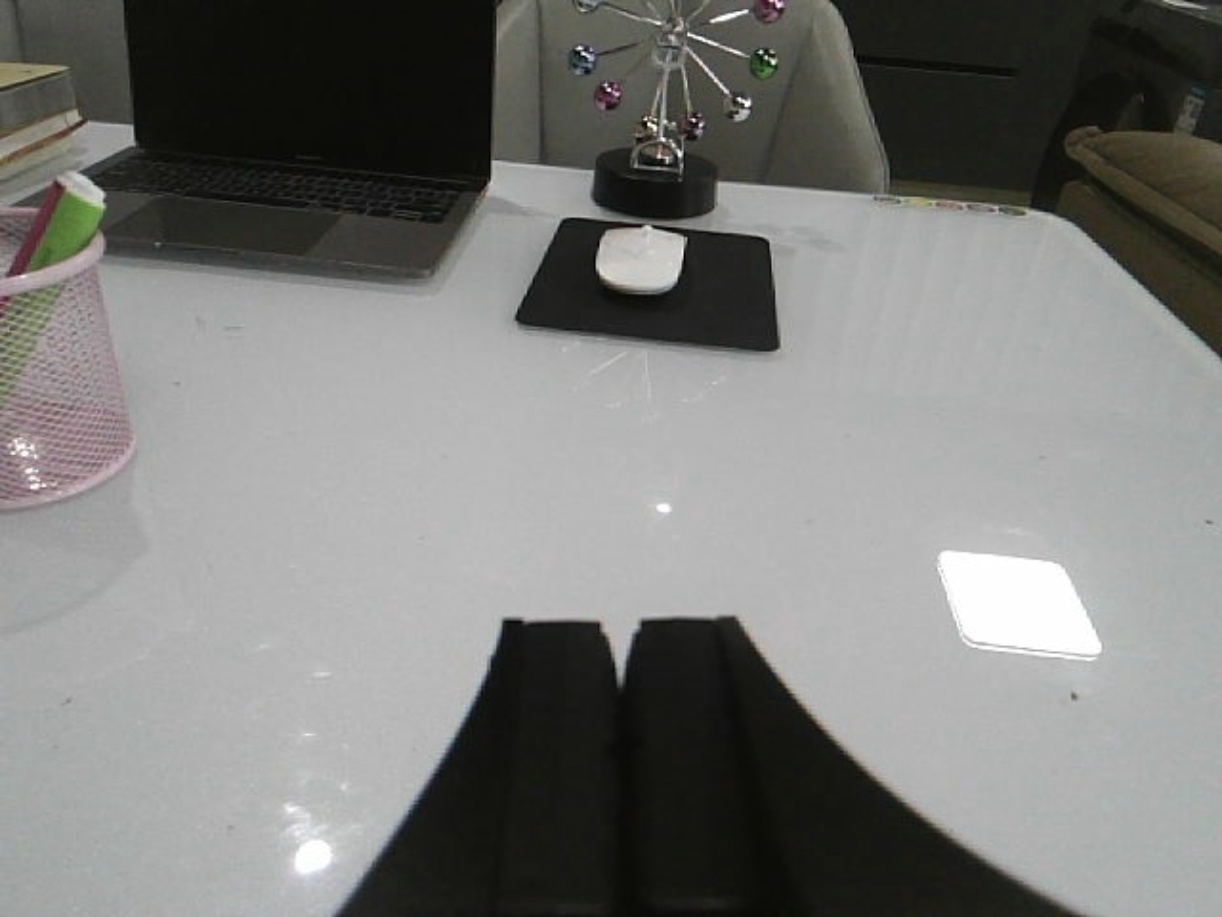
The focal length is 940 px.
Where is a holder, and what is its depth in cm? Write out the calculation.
Pixel: (65, 428)
Opposite edges: (66, 260), (66, 495)
Apparent span = 495 - 260 = 235 px
Actual span ≈ 10.0 cm
Distance from the camera = focal length · actual span / apparent span = 940 · 10.0 / 235 = 40.0 cm
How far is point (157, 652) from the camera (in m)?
0.331
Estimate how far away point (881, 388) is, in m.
0.539
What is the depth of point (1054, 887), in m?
0.278
